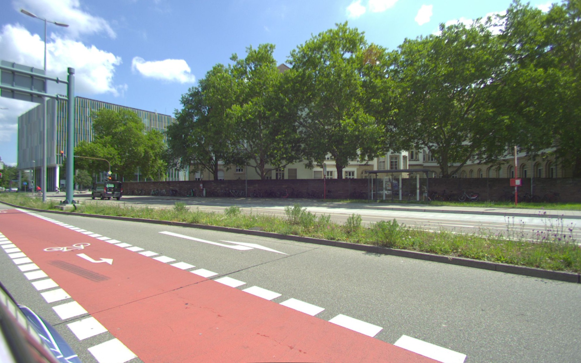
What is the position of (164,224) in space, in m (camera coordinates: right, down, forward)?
(-4.30, 1.52, 10.64)

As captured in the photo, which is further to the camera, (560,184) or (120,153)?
(120,153)

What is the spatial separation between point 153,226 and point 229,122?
20369 mm

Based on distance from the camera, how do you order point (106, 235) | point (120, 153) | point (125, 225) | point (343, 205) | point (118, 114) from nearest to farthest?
point (106, 235) → point (125, 225) → point (343, 205) → point (120, 153) → point (118, 114)

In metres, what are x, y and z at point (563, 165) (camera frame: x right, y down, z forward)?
(31.44, -1.59, 34.14)

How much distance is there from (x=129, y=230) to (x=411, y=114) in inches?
921

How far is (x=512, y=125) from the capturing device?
78.0 ft

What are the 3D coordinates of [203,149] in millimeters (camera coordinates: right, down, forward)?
(-11078, -4055, 40648)

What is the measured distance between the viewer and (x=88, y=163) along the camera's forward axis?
163ft

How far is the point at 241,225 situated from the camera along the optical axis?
907 centimetres

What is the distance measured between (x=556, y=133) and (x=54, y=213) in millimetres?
39046

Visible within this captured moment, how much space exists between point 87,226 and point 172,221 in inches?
119

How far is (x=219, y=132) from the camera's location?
3339cm

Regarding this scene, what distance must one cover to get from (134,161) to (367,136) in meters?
44.1

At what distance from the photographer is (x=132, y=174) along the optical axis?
185 feet

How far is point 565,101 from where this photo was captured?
24.4m

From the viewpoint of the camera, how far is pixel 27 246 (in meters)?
7.36

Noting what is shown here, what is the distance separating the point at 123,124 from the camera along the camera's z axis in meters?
57.7

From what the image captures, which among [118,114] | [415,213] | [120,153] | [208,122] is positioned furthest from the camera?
[118,114]

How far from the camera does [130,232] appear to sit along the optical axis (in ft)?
30.2

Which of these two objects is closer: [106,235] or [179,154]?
[106,235]

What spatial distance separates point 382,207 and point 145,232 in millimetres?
15310
